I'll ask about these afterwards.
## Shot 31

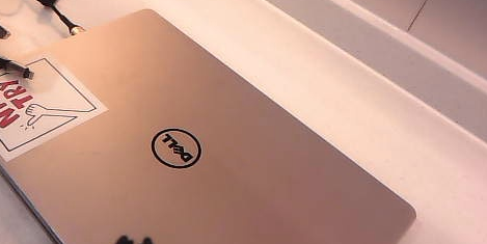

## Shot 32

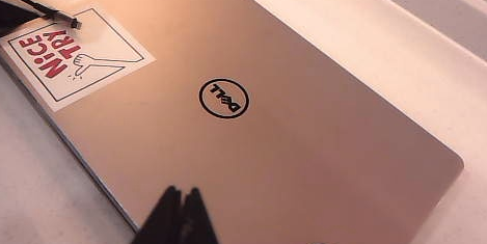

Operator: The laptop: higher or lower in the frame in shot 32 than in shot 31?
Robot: higher
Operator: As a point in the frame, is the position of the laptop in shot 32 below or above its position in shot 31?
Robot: above
